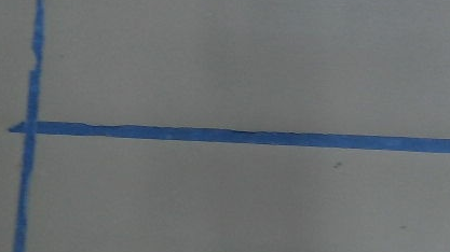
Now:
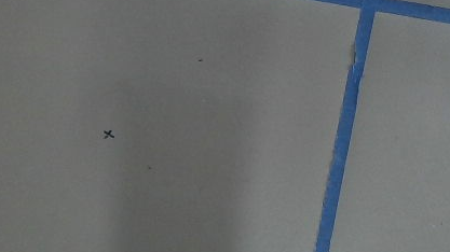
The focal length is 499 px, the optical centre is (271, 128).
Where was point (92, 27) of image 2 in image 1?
[292, 207]
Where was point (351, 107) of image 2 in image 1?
out of view
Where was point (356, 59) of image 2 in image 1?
out of view
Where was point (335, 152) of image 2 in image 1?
out of view
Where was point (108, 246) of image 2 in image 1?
out of view
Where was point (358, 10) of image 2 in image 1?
out of view
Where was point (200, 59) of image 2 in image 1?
[403, 227]
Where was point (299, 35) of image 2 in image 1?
out of view
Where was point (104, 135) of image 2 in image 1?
out of view
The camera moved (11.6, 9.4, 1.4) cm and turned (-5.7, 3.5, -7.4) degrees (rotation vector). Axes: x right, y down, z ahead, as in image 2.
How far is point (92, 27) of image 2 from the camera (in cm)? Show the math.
Match in image 1: (292, 207)
Lens distortion: small
Without the rotation = (292, 207) rotated by (5.7, -3.5, 7.4) degrees = (254, 157)
Disparity in x = 254 - 92 = 162 px
Pixels from centre = 254 - 271 = -17 px
Depth = (focal length · move right - pixels from centre · move ahead) / disparity = (499 · 11.6 - (-17) · 1.4) / 162 = (5788.4 - (-23.8)) / 162 = 5812.2 / 162 = 35.9 cm
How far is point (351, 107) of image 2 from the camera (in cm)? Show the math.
Match in image 1: out of view, so can't triangulate
Estimated depth ≈ 35.2 cm
